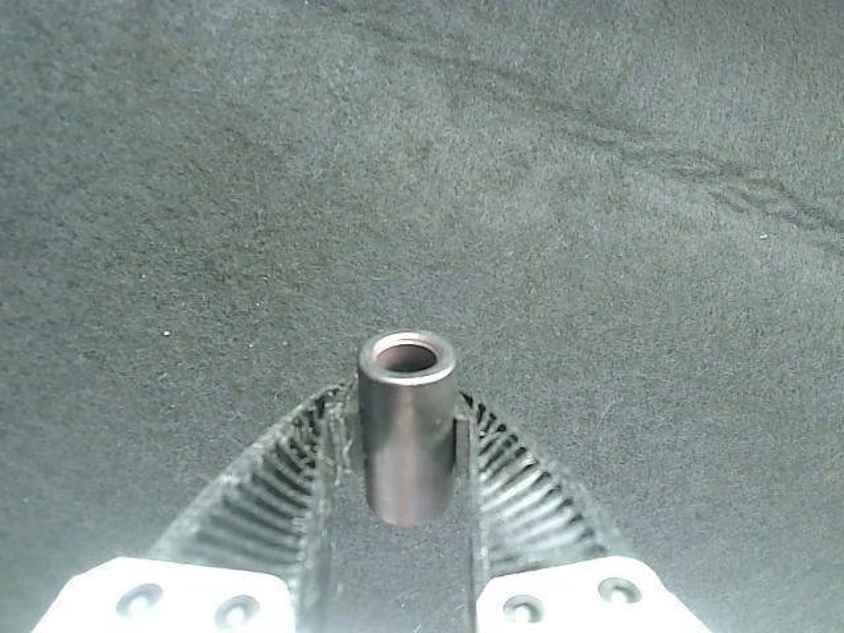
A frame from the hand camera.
<question>I'd like to know the width of the upright grey sleeve. Use centimetres.</question>
<answer>1.8 centimeters</answer>
<question>Estimate the actual length of the upright grey sleeve. Use centimetres.</question>
<answer>4.1 centimeters</answer>
